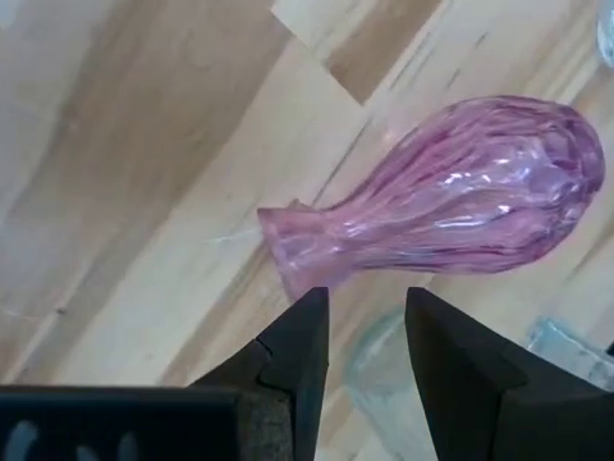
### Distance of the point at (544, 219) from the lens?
Approximately 13.2 cm

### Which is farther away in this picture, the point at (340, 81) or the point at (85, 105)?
The point at (340, 81)

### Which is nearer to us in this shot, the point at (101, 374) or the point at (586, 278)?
The point at (101, 374)

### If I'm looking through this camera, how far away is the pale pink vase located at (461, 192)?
Approximately 13.0 cm

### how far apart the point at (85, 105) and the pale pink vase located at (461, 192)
Approximately 11.1 cm

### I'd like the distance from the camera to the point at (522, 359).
Approximately 6.5 cm

